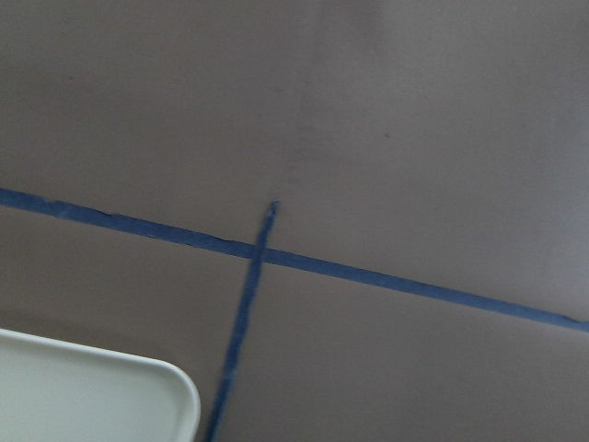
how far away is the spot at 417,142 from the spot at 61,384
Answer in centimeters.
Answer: About 29.9 centimeters.
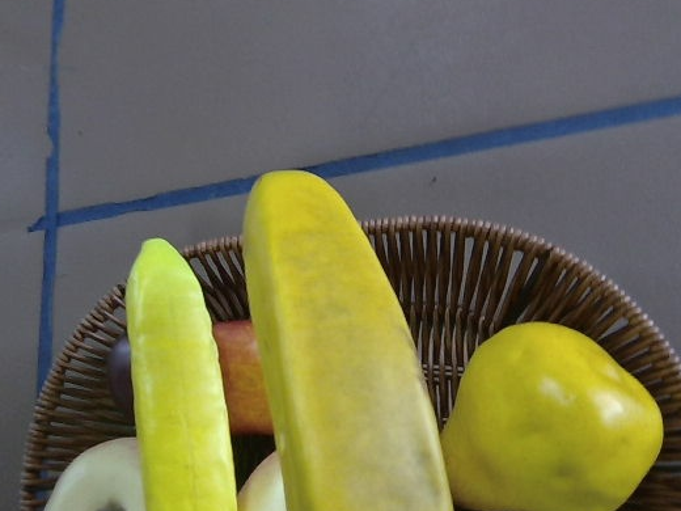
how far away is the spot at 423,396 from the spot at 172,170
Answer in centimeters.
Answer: About 27.6 centimeters.
